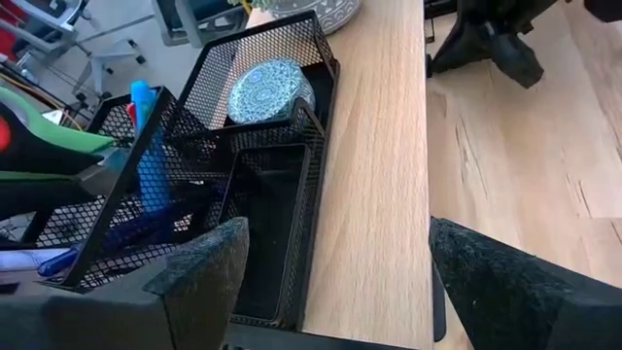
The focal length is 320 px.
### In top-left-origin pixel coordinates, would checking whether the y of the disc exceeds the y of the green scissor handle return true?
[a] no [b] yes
a

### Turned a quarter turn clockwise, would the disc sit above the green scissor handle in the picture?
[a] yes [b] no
b

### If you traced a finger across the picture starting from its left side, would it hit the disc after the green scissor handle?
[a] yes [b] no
a

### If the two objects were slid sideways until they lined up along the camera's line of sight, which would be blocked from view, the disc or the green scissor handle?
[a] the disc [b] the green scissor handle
a

